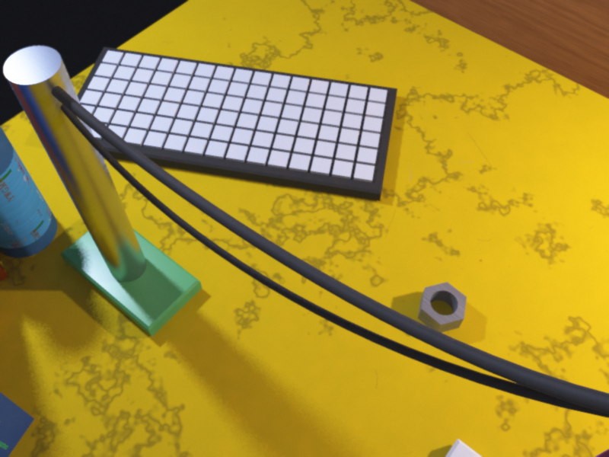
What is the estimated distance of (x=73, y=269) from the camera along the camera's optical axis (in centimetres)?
49.1

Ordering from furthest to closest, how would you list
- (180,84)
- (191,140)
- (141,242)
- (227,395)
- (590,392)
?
(180,84) > (191,140) > (141,242) > (227,395) > (590,392)

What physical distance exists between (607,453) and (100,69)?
1.799 feet

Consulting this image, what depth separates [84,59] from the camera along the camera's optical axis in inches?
76.24

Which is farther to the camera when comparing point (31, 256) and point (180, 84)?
point (180, 84)

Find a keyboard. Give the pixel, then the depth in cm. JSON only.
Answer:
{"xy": [244, 121], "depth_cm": 55.8}

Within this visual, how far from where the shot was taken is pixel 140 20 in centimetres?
204.2

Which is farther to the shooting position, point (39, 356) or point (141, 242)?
point (141, 242)

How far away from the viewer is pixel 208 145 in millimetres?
546

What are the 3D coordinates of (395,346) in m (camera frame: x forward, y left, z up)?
(0.242, -0.036, -0.047)

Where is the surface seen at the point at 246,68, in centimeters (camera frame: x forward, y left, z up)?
(60.1, 5.8, 15.9)

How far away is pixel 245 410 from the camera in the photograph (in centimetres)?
43.0

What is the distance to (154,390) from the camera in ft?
1.435

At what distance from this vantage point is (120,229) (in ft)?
1.366

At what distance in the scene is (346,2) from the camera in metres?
0.681

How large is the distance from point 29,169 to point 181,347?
9.07 inches

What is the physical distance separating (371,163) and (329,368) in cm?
18.6

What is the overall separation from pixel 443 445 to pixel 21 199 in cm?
35.3
